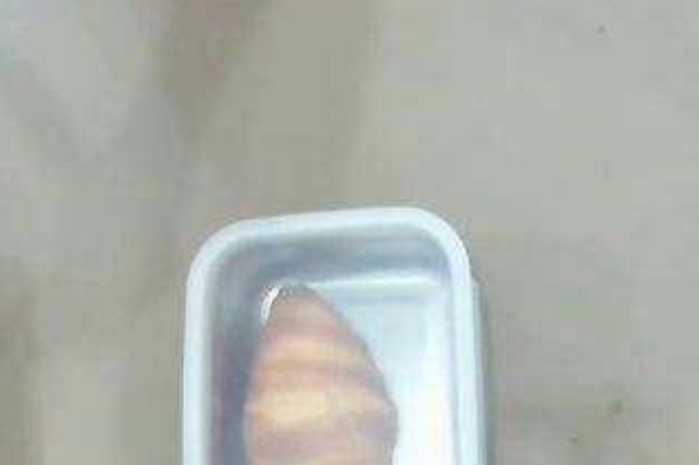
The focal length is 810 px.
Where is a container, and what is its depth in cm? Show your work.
Location: (392, 271)
Opposite edges: (184, 426), (483, 426)
Apparent span = 483 - 184 = 299 px
Actual span: about 13.6 cm
Distance from the camera = focal length * actual span / apparent span = 810 * 13.6 / 299 = 36.8 cm
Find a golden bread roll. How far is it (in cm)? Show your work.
Location: (317, 415)
Opposite edges: (244, 436), (394, 436)
Apparent span = 394 - 244 = 150 px
Actual span: about 7.1 cm
Distance from the camera = focal length * actual span / apparent span = 810 * 7.1 / 150 = 38.3 cm
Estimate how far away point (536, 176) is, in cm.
40.9
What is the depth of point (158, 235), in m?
0.432
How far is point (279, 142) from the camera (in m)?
0.430
